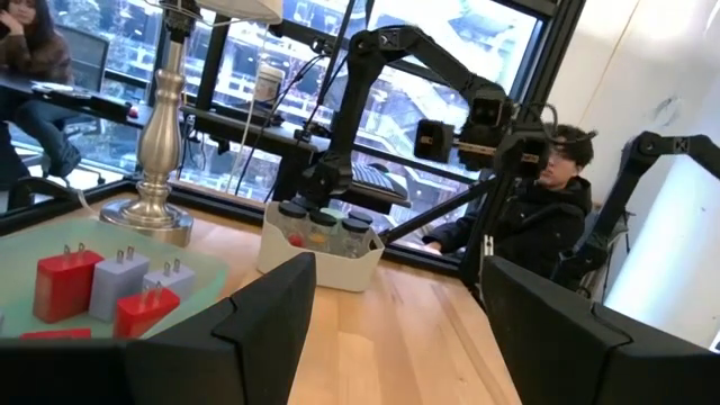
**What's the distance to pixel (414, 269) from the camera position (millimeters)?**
About 776 millimeters.

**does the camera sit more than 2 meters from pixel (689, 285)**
Yep.

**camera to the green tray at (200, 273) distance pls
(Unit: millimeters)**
About 408 millimeters.

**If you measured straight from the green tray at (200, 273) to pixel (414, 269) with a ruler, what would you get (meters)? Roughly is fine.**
About 0.47 meters.

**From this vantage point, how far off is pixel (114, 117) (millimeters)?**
About 1768 millimeters.

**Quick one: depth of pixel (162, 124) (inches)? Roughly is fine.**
About 20 inches.

